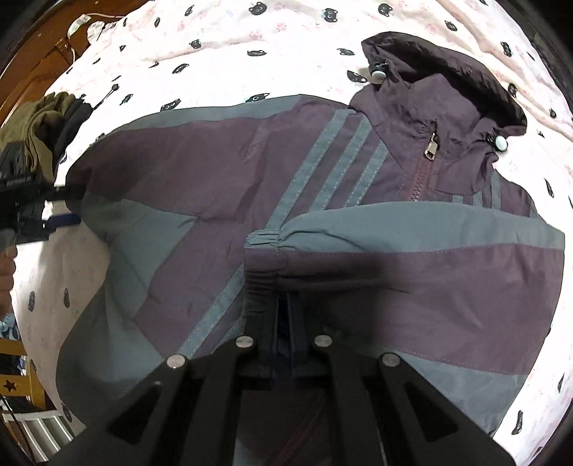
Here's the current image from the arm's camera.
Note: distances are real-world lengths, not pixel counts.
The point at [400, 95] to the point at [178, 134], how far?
19.7 centimeters
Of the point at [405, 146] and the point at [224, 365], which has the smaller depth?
the point at [224, 365]
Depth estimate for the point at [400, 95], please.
13.4 centimeters
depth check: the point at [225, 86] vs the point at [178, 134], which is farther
the point at [225, 86]
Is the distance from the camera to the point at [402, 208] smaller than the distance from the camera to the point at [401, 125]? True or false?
true
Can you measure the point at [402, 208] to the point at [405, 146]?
6.2 centimeters
